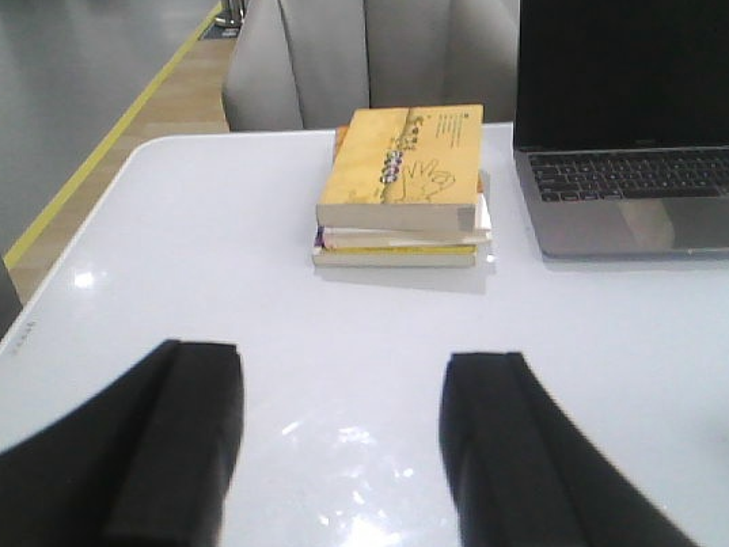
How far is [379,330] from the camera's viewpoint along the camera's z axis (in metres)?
0.56

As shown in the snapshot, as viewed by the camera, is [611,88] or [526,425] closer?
[526,425]

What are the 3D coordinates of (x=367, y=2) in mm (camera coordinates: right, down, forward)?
(4, -445, 1074)

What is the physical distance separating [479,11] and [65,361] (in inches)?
31.53

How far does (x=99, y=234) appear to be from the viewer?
69.7 cm

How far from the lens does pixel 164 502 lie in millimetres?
79

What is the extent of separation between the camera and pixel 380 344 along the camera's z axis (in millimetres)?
548

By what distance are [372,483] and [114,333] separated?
0.27 m

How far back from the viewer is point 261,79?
1017mm

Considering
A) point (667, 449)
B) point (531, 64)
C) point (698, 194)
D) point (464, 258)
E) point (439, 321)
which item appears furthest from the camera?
point (531, 64)

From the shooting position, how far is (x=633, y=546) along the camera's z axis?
0.233 ft

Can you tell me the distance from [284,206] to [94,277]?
20.6 centimetres

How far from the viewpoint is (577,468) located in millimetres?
84

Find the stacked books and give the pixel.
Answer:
(403, 186)

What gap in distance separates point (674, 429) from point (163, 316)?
41.2 centimetres

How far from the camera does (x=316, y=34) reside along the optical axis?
1062mm

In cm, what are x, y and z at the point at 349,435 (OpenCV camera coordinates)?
(-1.1, 11.4, 47.7)

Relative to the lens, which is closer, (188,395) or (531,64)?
(188,395)
